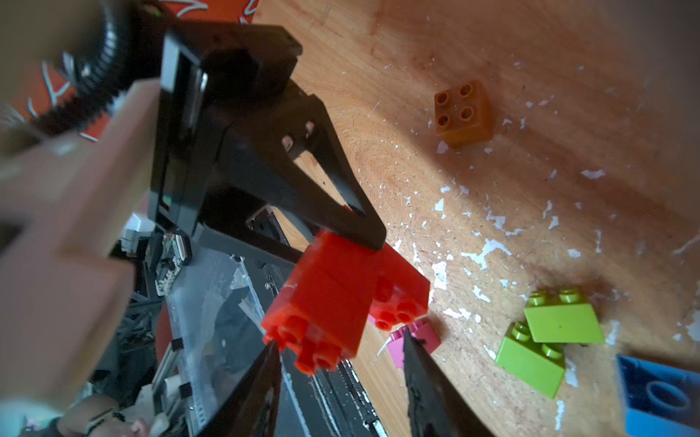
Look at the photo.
Centering the tool tip on the red lego brick seen at (x=463, y=105) calls for a sideways translation of 8.6 cm to the right.
Viewed through the wrist-mounted camera, the red lego brick seen at (x=463, y=105) is displaced vertically from the gripper's boresight by 7.4 cm up.
